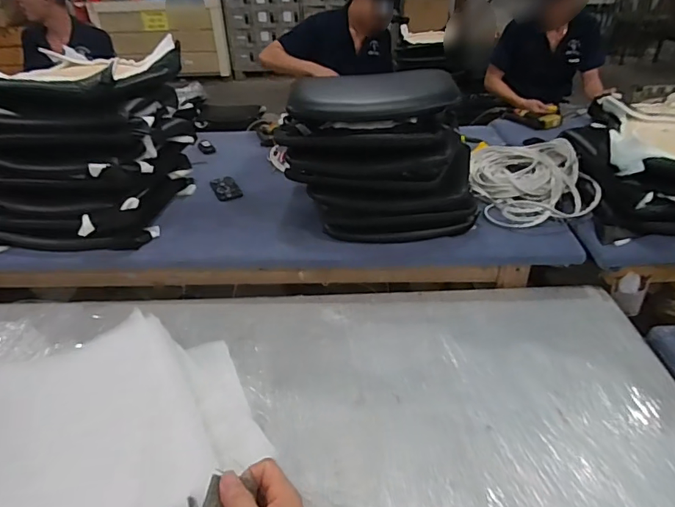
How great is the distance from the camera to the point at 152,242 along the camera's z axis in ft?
4.538

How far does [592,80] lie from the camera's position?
7.270 ft

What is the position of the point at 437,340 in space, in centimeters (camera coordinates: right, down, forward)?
(25.1, 21.8, 119.4)

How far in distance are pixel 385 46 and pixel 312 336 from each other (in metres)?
1.570

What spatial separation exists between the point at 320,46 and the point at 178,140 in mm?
996

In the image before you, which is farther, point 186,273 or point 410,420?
point 186,273

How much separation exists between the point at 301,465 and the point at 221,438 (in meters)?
0.164

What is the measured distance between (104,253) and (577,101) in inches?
88.79

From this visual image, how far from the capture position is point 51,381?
0.944 metres

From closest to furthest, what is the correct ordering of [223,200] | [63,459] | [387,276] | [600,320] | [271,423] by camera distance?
[63,459] → [271,423] → [600,320] → [387,276] → [223,200]

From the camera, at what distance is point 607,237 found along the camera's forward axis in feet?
4.216

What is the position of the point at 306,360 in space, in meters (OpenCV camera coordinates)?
(-0.075, 0.261, 1.157)

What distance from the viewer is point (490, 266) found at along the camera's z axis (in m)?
1.297

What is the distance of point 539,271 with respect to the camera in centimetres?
205.0

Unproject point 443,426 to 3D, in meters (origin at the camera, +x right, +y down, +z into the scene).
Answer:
(0.220, 0.356, 0.982)

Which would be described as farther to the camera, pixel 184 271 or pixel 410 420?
pixel 184 271

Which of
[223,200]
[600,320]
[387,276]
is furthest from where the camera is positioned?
[223,200]

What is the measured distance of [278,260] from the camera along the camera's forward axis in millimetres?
1396

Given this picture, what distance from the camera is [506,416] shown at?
1.003 metres

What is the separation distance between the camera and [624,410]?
0.997m

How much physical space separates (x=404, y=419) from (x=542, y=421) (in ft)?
0.936

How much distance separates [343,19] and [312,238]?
1.261 m

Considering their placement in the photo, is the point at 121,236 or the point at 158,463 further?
the point at 121,236
